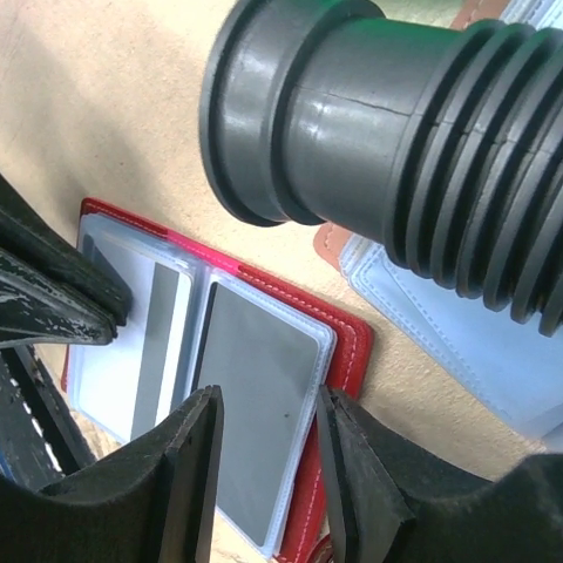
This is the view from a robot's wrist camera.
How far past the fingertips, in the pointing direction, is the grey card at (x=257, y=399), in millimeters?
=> approx. 23 millimeters
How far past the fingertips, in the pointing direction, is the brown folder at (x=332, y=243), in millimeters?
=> approx. 41 millimeters
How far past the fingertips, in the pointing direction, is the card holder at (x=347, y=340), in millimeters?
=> approx. 21 millimeters
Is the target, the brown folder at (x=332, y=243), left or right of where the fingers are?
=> right
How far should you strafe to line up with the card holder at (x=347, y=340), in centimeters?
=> right 2.5 centimeters
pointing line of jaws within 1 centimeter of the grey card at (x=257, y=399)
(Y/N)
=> N
